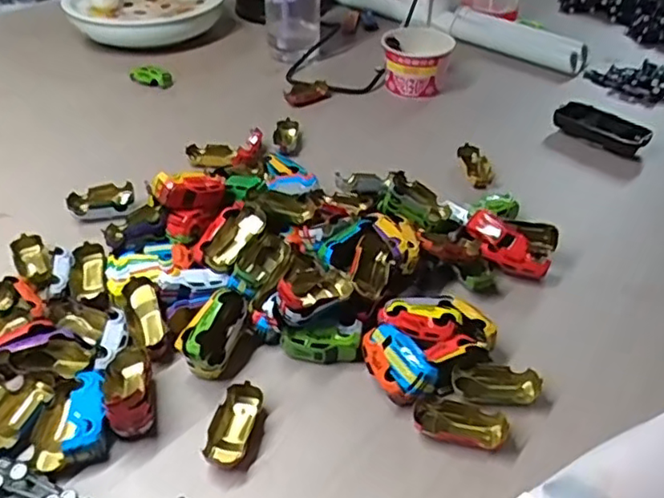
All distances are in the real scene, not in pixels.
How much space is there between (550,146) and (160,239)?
42.9cm

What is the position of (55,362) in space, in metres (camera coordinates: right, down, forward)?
(-0.215, 0.088, 0.479)

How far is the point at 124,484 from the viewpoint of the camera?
40.7 cm

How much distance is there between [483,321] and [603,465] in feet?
0.549

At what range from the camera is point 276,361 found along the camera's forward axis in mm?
489

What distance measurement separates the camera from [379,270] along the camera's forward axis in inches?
21.21

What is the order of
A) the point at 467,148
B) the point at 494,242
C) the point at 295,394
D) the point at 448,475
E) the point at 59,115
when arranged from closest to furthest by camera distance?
the point at 448,475 < the point at 295,394 < the point at 494,242 < the point at 467,148 < the point at 59,115

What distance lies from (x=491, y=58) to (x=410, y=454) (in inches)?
22.90

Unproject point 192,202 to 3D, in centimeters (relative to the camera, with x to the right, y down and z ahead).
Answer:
(-12.7, -4.2, 56.2)

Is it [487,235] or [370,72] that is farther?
[370,72]

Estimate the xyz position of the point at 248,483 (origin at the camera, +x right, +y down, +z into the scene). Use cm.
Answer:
(-5.6, 15.6, 40.6)

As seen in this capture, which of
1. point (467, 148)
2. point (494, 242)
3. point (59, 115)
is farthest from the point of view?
point (59, 115)

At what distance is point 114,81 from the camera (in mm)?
900

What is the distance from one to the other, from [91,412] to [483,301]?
0.325 meters

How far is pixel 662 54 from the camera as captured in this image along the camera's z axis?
0.742 metres

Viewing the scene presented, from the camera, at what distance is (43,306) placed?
51.0 centimetres

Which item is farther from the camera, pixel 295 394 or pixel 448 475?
pixel 295 394

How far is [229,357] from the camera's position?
18.86 inches

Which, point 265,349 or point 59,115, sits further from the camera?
point 59,115

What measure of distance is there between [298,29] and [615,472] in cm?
75.7

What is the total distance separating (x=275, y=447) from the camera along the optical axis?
426 millimetres

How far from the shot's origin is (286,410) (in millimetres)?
449

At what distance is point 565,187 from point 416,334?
0.323 metres
